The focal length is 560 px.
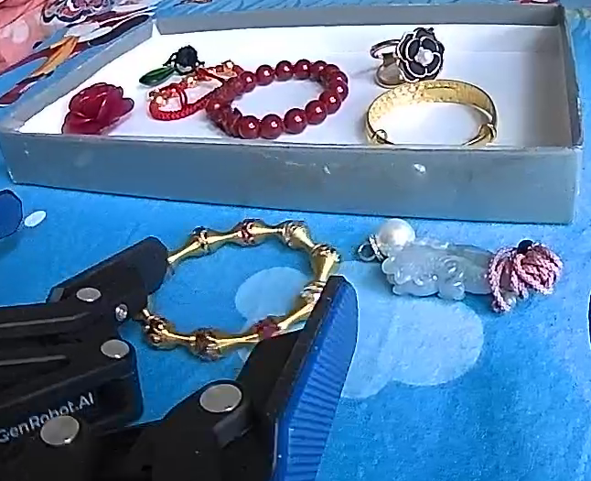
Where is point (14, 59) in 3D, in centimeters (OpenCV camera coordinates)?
(-62.8, -34.1, 106.3)

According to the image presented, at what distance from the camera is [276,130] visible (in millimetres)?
271

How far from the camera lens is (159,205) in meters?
0.253

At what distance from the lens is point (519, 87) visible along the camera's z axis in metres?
0.271

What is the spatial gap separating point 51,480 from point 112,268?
103 millimetres

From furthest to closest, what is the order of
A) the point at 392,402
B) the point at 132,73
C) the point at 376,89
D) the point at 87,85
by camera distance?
the point at 132,73 → the point at 87,85 → the point at 376,89 → the point at 392,402

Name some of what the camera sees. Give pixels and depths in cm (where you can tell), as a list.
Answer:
- shallow grey tray (305, 179): 21.3 cm
- gold bamboo-link bracelet (240, 285)
- flower ring (413, 57)
- red bead bracelet (280, 96)
- gold bangle (431, 114)

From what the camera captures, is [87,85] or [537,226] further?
[87,85]

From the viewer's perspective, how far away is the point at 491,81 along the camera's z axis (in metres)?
0.280

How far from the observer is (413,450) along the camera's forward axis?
0.137 meters

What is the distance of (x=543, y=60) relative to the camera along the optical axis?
0.289 meters

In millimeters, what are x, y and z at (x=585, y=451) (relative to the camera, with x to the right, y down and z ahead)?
(68, 56, 122)

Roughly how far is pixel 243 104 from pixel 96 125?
0.290ft

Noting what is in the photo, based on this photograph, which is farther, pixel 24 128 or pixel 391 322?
pixel 24 128

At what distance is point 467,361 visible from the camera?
0.155m

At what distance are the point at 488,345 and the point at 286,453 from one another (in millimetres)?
97

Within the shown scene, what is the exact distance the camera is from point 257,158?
21.5cm

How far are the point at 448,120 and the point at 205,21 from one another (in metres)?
0.213
